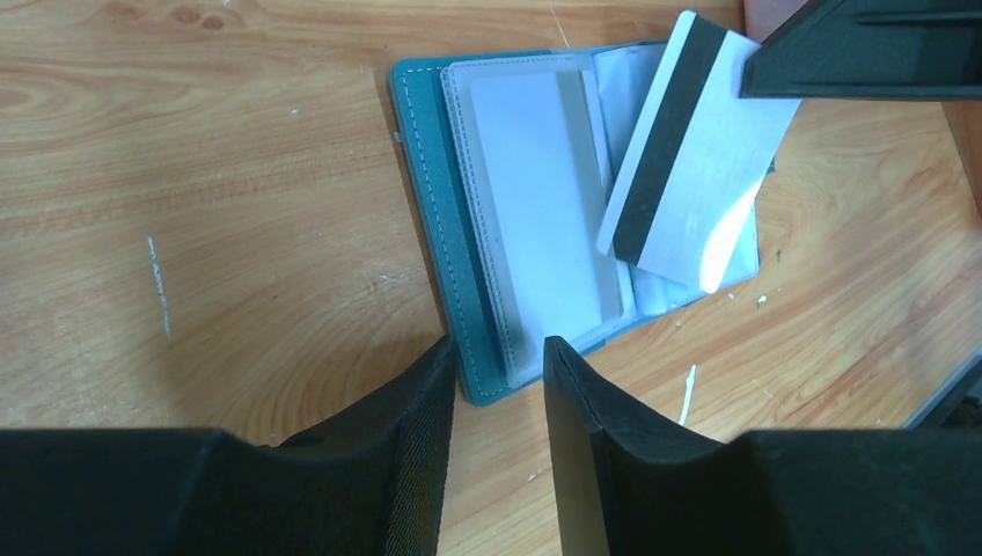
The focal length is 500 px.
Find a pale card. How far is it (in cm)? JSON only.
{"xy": [695, 162], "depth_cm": 17.4}
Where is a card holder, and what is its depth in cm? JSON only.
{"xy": [521, 232], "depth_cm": 15.4}
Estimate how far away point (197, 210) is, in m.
0.116
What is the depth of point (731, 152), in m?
0.176
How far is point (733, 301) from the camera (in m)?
0.230
